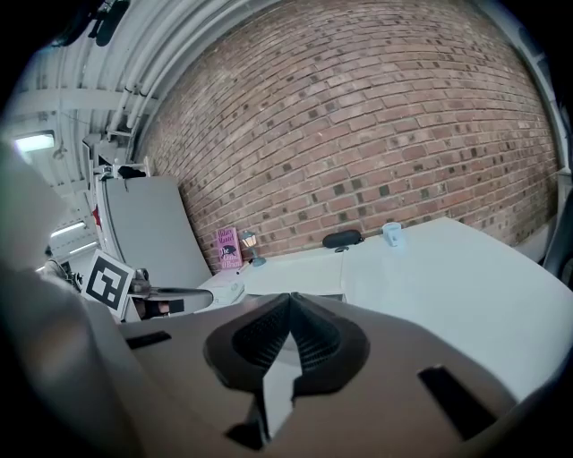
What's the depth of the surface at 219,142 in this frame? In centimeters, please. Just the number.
67.0
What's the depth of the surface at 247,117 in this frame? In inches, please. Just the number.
22.6
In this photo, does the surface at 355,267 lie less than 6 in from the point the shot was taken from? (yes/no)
no
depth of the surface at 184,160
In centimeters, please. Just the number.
81.0
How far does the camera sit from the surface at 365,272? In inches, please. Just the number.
13.1
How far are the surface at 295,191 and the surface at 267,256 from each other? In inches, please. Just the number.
15.5
